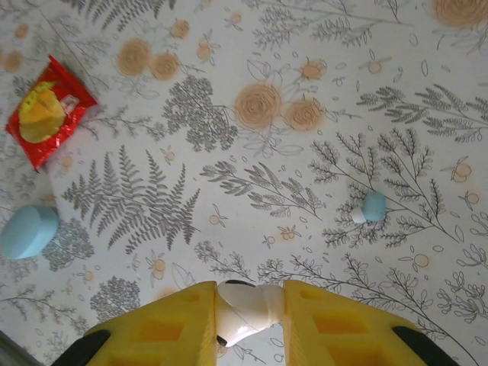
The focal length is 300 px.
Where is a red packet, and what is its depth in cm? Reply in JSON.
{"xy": [48, 110], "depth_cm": 31.0}
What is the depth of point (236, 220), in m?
0.25
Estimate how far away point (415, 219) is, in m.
0.21
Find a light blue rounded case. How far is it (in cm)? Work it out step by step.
Location: (28, 231)
Edge pixels: (7, 257), (49, 206)
Size in pixels = sqrt((49 - 7)^2 + (257 - 206)^2) = 66 px
Real size: about 6.2 cm
Depth = focal length * real size / size in pixels = 300 * 6.2 / 66 = 28.2 cm
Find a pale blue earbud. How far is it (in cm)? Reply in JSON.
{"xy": [371, 207], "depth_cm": 20.9}
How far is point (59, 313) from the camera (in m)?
0.29
